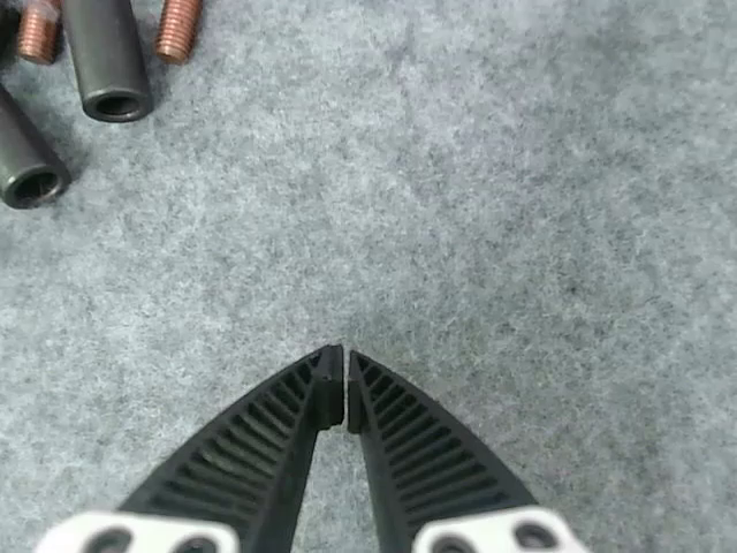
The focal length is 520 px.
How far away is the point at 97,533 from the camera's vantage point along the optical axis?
0.070 meters

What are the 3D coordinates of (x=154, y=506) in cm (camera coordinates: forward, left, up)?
(8.0, 3.4, -3.5)

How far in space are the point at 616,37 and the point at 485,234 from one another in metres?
0.067

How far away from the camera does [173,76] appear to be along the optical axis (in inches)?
6.00

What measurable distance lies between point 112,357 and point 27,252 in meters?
0.040

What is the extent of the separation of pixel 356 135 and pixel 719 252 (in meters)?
0.103

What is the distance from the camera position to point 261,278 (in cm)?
14.4

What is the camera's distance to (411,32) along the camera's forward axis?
150mm

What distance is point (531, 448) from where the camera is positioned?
0.136 meters

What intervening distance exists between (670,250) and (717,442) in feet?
0.167

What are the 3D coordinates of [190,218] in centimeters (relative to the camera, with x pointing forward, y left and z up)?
(14.7, 5.3, 1.7)

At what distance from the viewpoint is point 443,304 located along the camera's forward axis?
141mm

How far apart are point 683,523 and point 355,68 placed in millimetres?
150

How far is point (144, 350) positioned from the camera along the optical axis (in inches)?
5.65

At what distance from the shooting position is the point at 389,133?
147 mm

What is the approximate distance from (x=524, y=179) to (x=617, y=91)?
36 mm

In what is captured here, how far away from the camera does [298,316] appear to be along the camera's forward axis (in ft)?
0.467

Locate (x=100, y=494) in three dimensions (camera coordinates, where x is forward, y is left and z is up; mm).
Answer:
(140, 75, -58)
